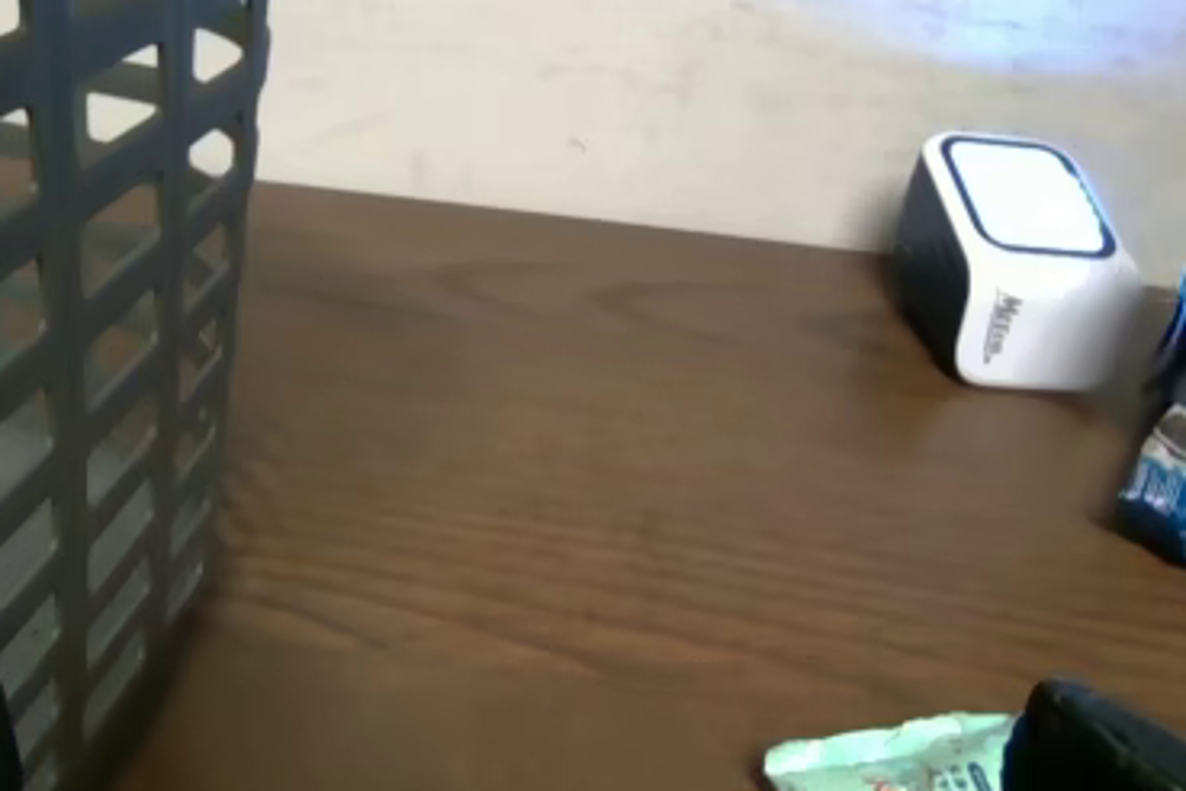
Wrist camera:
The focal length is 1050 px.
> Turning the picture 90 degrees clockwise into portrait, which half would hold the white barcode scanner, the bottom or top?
Bottom.
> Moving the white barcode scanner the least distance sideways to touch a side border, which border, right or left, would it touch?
Right.
